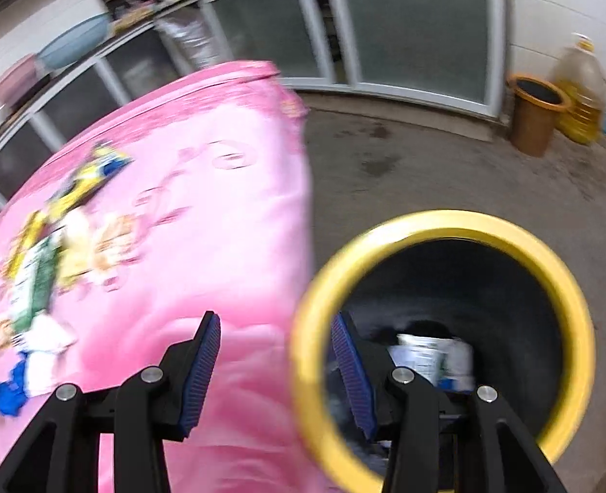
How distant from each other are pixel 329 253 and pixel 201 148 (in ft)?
1.894

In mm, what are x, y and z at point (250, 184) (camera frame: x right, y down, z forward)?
(-55, -67, 311)

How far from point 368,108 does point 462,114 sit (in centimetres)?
42.7

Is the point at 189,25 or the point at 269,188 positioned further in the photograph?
the point at 189,25

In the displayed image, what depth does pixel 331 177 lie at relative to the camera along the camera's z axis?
3.485 feet

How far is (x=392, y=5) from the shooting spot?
29.25 inches

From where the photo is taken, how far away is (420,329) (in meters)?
0.434

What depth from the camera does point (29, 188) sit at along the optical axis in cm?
52.3

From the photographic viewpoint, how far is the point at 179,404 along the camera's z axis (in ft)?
0.216

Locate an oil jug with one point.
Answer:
(582, 90)

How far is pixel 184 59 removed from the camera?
4.894ft

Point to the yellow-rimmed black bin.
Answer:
(445, 222)

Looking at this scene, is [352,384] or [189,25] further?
[189,25]

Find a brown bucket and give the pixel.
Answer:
[536,113]

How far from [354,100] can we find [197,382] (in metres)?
1.361

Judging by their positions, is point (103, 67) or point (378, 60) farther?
point (103, 67)

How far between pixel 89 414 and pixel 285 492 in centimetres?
13.9

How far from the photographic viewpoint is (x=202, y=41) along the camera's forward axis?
1328 millimetres

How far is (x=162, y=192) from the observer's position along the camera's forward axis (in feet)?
1.064

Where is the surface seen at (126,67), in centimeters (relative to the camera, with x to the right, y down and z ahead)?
(-100.9, -105.2, 128.0)
